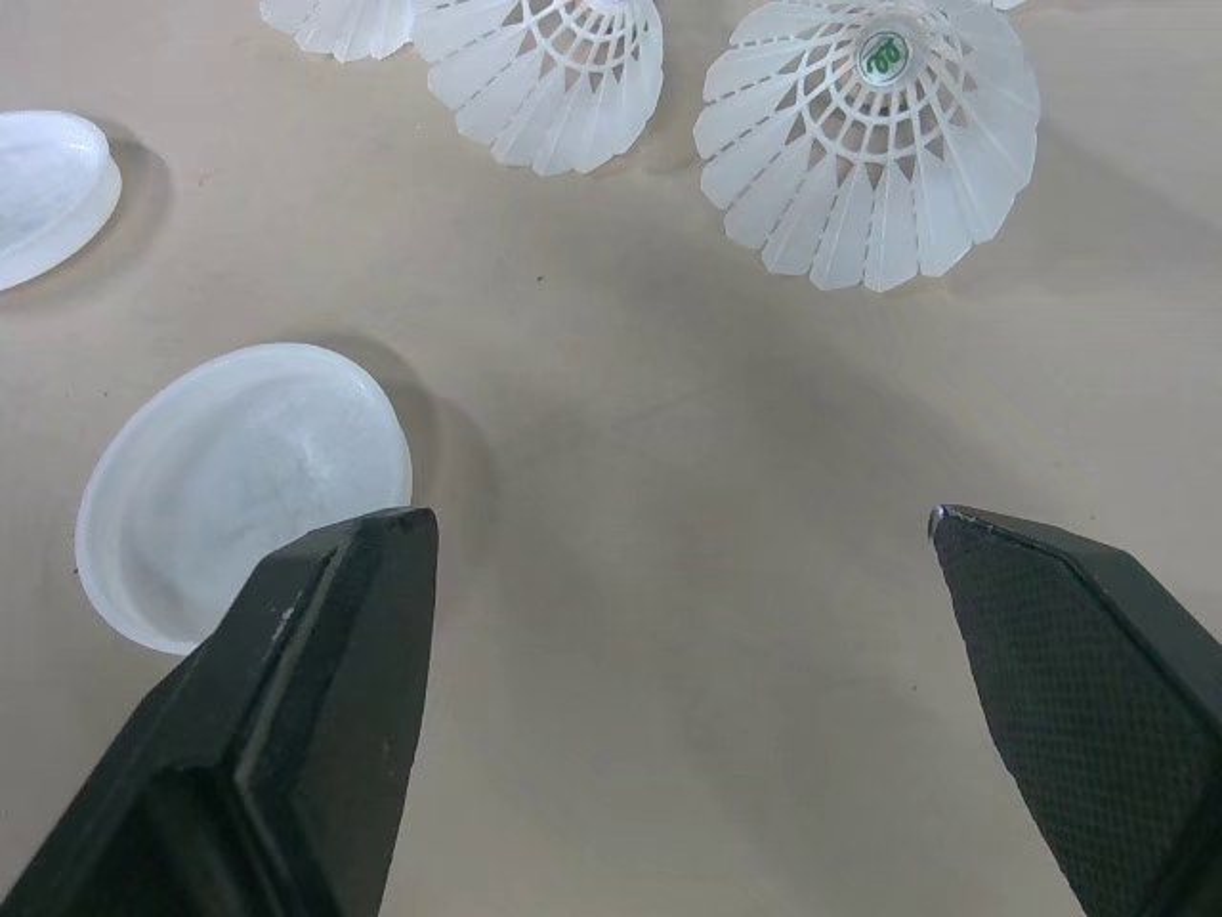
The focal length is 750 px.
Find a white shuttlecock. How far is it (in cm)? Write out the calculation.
Location: (867, 125)
Endpoints: (697, 145), (1033, 145)
Span in the image = 1033 - 697 = 336 px
Real span ≈ 7.2 cm
Depth = focal length * real span / span in the image = 750 * 7.2 / 336 = 16.1 cm
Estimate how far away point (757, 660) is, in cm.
12.2
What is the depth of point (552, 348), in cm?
16.0
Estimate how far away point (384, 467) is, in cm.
14.5
